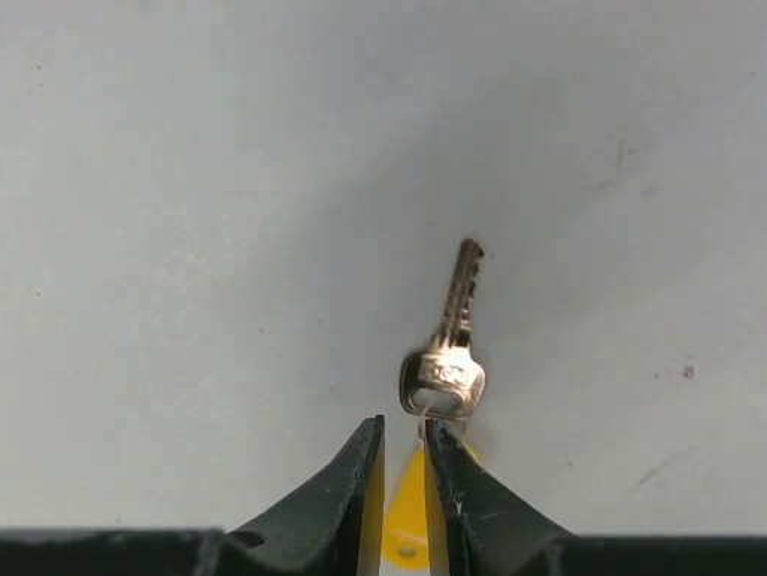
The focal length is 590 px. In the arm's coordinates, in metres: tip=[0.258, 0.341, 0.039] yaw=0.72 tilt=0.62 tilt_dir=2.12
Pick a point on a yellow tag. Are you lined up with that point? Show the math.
Yellow tag: at (406, 523)
Going straight down, the gripper lands at: (395, 397)
Offset right in the picture ≈ 0.002 m
Offset up in the picture ≈ -0.040 m
Picture right, in the arm's axes = (cos(yaw), sin(yaw)) = (cos(0.72), sin(0.72)) = (0.752, 0.659)
Picture up, in the arm's axes = (-sin(yaw), cos(yaw)) = (-0.659, 0.752)
Move = offset right × picture right + offset up × picture up = 0.002 × (0.752, 0.659) + (-0.040) × (-0.659, 0.752) = (0.028, -0.029) m
Target = tip + move = (0.258, 0.341) + (0.028, -0.029) = (0.286, 0.312) m
Length of the move = √(0.028² + (-0.029)²) = 0.040 m
Lined up (within 0.02 m)? 0.040 ≥ 0.02, so no
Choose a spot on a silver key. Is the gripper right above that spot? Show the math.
Silver key: at (442, 381)
Going straight down, the gripper lands at: (395, 397)
Offset right in the picture ≈ 0.014 m
Offset up in the picture ≈ 0.004 m
Picture right, in the arm's axes = (cos(yaw), sin(yaw)) = (cos(0.72), sin(0.72)) = (0.752, 0.659)
Picture up, in the arm's axes = (-sin(yaw), cos(yaw)) = (-0.659, 0.752)
Move = offset right × picture right + offset up × picture up = 0.014 × (0.752, 0.659) + 0.004 × (-0.659, 0.752) = (0.008, 0.012) m
Target = tip + move = (0.258, 0.341) + (0.008, 0.012) = (0.266, 0.353) m
Length of the move = √(0.008² + 0.012²) = 0.014 m
Lined up (within 0.02 m)? 0.014 < 0.02, so yes
